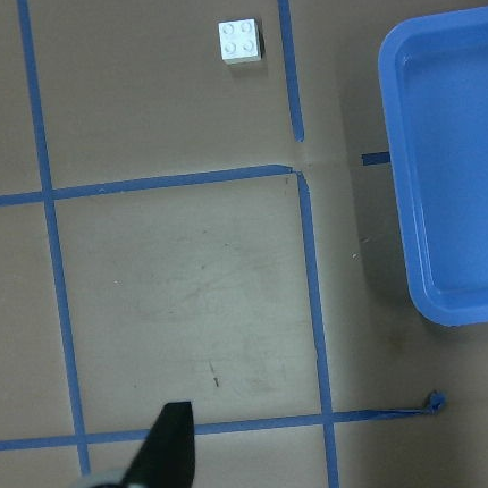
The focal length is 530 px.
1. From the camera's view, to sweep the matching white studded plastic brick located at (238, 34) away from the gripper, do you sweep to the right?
no
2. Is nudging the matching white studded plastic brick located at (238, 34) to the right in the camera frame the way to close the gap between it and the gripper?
yes
